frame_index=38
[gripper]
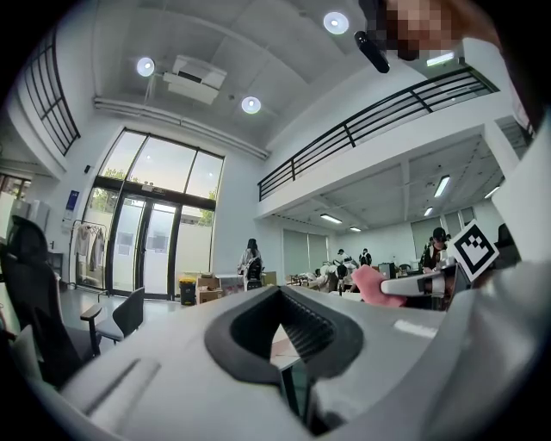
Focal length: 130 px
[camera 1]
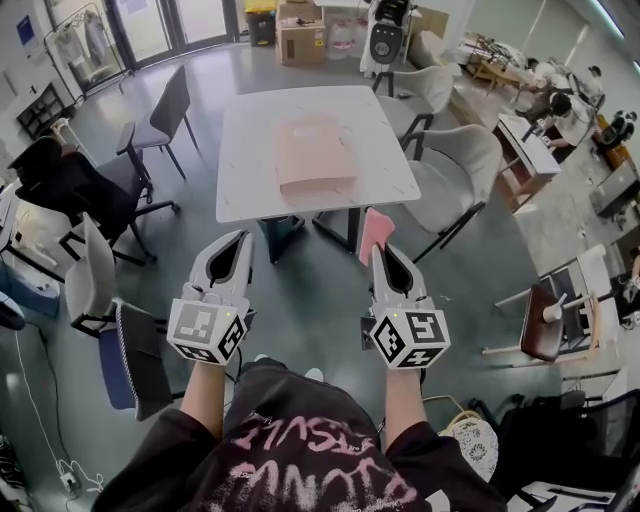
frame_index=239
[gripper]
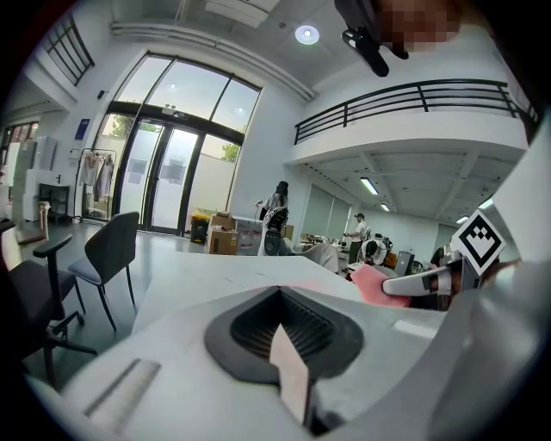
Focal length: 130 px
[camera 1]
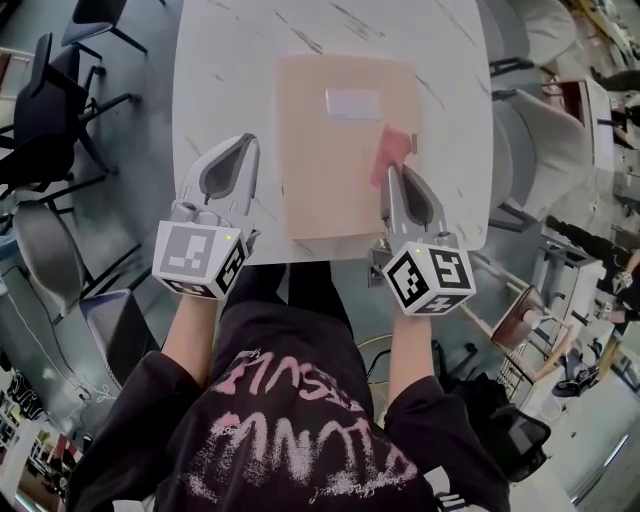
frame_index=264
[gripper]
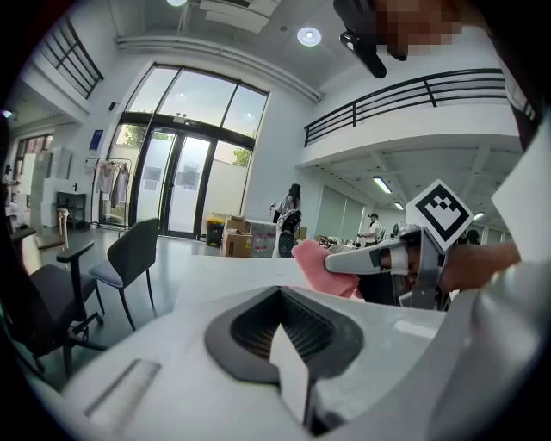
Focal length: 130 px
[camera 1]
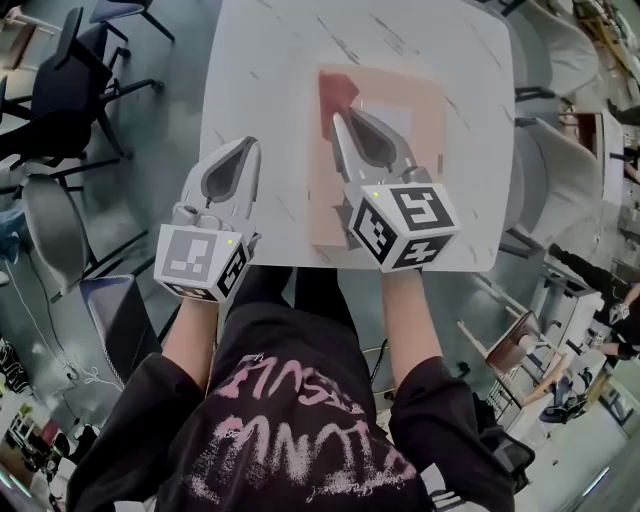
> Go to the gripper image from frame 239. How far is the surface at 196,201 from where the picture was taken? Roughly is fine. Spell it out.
two hundred forty-six centimetres
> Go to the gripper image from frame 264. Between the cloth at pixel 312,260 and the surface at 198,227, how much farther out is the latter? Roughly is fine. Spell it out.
two hundred thirty-seven centimetres
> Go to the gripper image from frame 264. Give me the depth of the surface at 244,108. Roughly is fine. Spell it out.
two hundred fifty-two centimetres
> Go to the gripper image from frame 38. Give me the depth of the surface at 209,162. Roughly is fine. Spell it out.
three hundred forty-three centimetres
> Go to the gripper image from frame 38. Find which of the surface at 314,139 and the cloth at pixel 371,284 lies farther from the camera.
the surface at 314,139
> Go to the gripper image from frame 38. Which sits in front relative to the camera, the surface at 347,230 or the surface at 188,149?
the surface at 188,149
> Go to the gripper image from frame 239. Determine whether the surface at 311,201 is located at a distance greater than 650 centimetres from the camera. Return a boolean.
false
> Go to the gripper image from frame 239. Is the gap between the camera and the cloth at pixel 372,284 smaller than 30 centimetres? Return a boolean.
true
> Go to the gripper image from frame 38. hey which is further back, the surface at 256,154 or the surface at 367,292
the surface at 256,154
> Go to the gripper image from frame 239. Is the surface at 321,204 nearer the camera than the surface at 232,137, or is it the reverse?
the surface at 232,137
